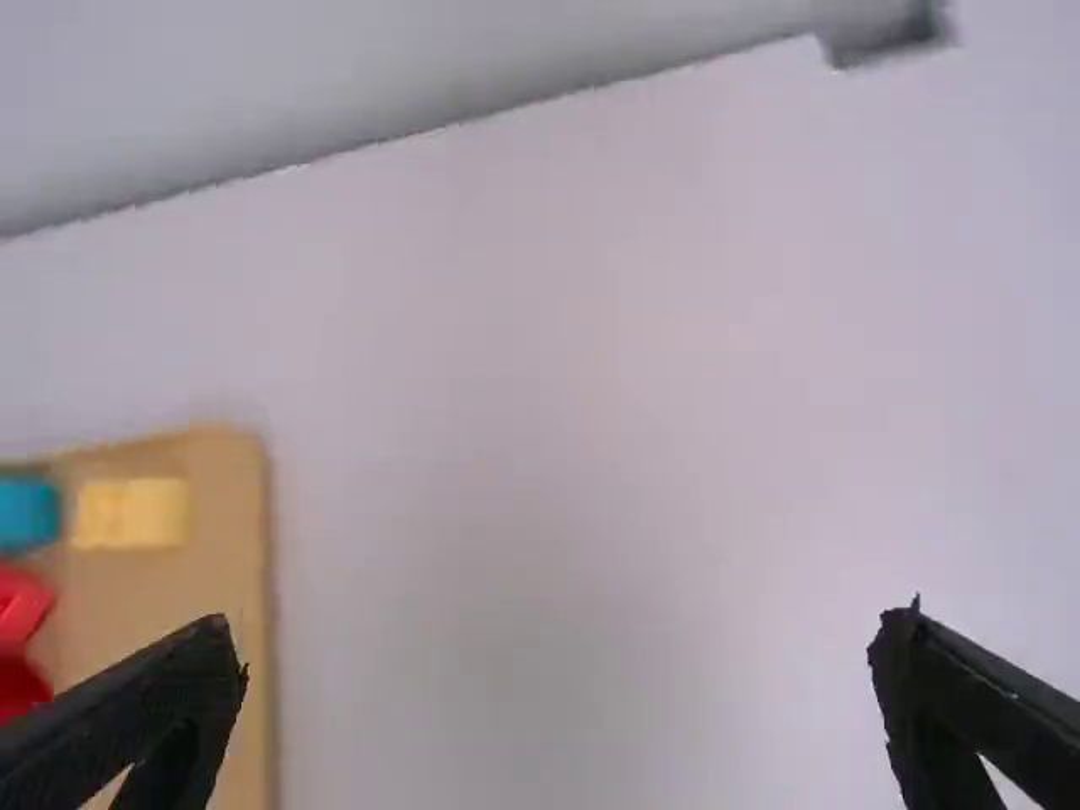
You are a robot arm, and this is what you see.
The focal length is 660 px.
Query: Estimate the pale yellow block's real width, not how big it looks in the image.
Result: about 35 mm
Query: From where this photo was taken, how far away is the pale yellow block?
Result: about 317 mm
